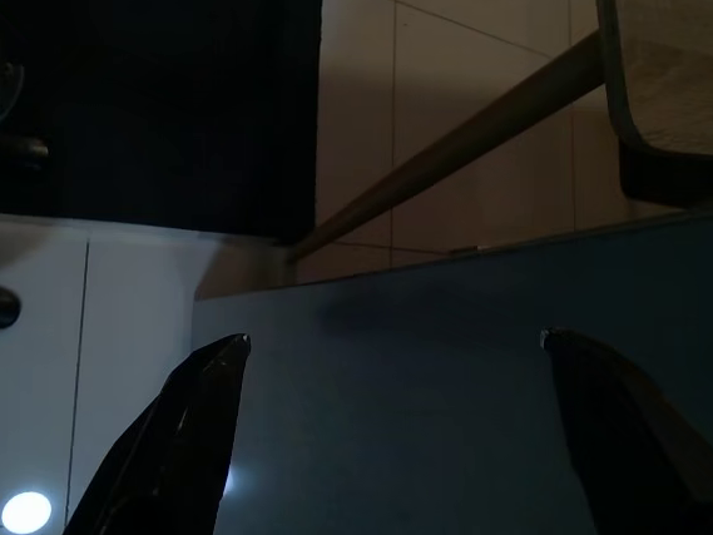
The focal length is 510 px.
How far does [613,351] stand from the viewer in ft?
0.31

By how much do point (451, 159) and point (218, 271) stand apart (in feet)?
1.62

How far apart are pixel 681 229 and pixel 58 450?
852mm

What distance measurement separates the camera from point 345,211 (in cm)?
77.0

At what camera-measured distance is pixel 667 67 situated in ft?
1.08

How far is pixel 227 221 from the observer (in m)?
0.91

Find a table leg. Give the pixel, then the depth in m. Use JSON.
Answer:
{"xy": [454, 147], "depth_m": 0.576}

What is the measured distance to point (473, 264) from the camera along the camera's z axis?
0.728 ft

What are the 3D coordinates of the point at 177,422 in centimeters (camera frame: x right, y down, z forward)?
(-2.8, 2.4, 7.8)

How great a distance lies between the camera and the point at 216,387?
0.299 ft

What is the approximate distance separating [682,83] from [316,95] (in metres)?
0.78

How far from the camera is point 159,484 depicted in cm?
6.8

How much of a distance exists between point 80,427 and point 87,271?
0.24 metres

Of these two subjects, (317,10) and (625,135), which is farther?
(317,10)

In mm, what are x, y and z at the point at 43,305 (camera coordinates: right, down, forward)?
(-477, 57, 766)

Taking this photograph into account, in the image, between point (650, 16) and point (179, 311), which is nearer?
point (650, 16)

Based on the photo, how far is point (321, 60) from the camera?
1030 millimetres

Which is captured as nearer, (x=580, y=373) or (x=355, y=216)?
(x=580, y=373)
